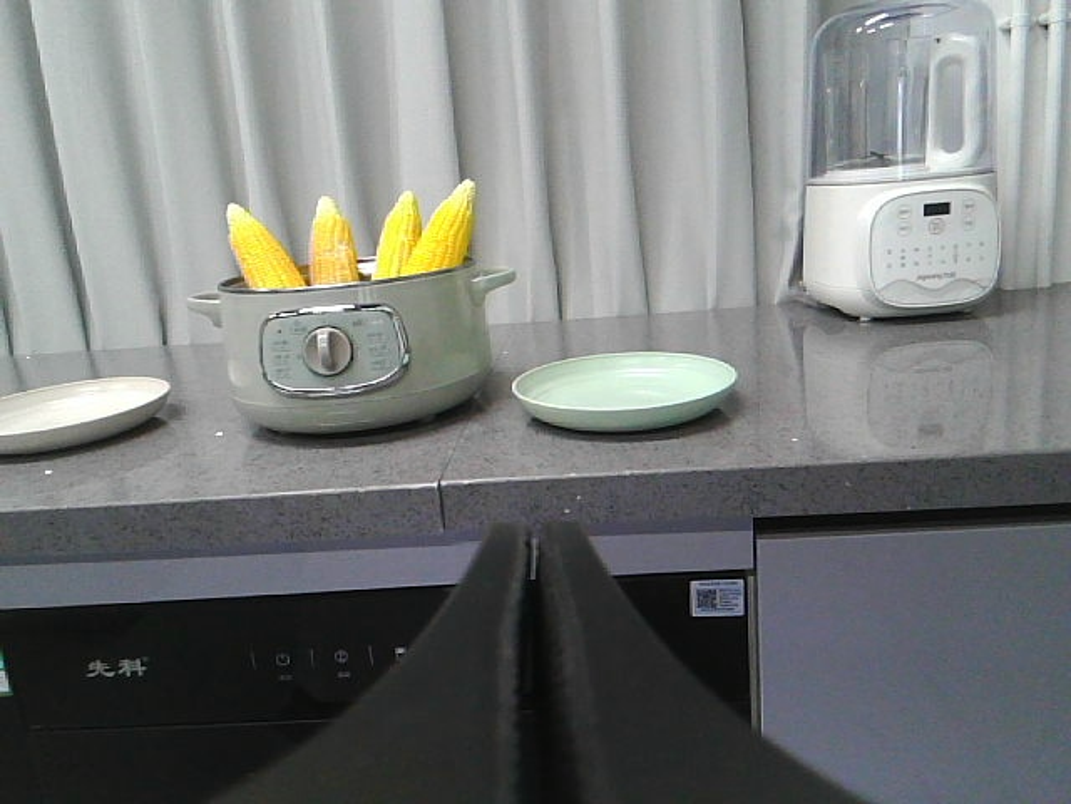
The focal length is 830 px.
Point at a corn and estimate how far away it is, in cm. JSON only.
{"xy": [328, 247], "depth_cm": 85.5}
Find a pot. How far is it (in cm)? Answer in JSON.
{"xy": [343, 350], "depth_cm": 67.9}
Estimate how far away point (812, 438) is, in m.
0.64
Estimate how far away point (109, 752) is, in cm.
69.8
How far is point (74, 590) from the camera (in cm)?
65.9
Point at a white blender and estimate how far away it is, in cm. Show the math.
Location: (902, 159)
Edges: (809, 160), (994, 160)
Apparent span = 994 − 809 = 185 px
Real span ≈ 23.2 cm
Distance = focal length × real span / apparent span = 830 × 23.2 / 185 = 104.1 cm
